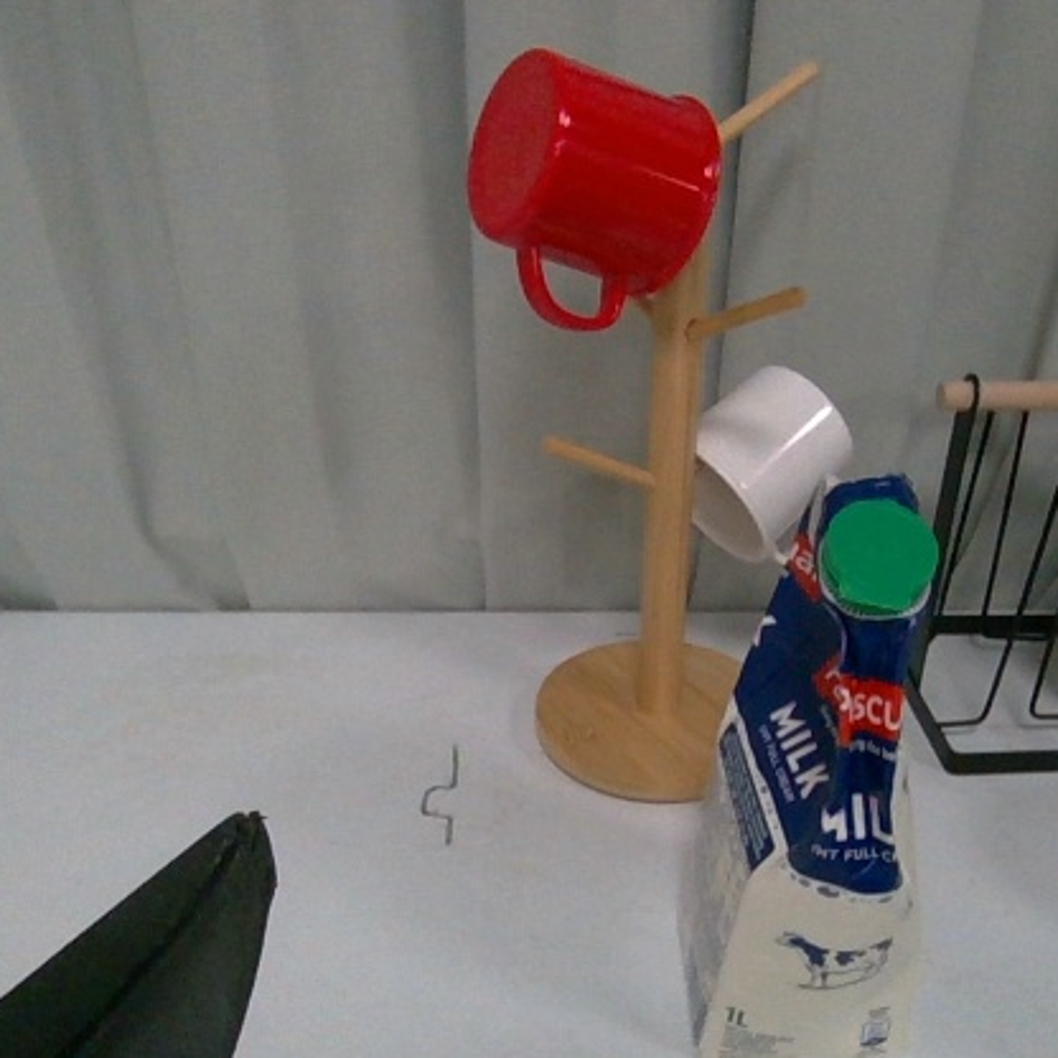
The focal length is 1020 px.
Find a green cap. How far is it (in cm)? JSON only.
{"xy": [876, 558], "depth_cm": 26.5}
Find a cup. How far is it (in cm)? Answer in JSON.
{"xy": [593, 174], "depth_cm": 34.3}
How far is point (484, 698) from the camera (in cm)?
55.5
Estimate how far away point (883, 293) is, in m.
0.493
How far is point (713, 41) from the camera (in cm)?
43.9
